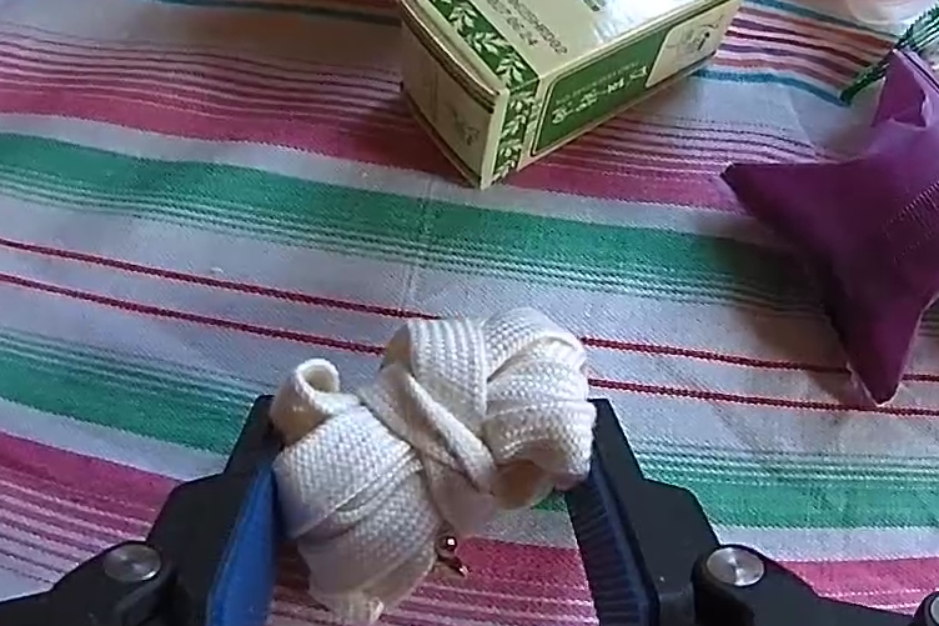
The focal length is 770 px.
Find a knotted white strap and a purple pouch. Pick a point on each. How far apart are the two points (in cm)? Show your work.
Knotted white strap: pixel (472, 416), depth ≈ 10.3 cm
Purple pouch: pixel (888, 225), depth ≈ 12.3 cm
Gap in the image plane ≈ 8.3 cm
Depth gap = 12.3 - 10.3 = 2.0 cm
Total distance = sqrt(gap in the image plane^2 + depth gap^2) = sqrt(8.3^2 + 2.0^2) = 8.5 cm
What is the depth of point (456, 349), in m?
0.108
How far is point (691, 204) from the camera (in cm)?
15.1
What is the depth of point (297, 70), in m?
0.166
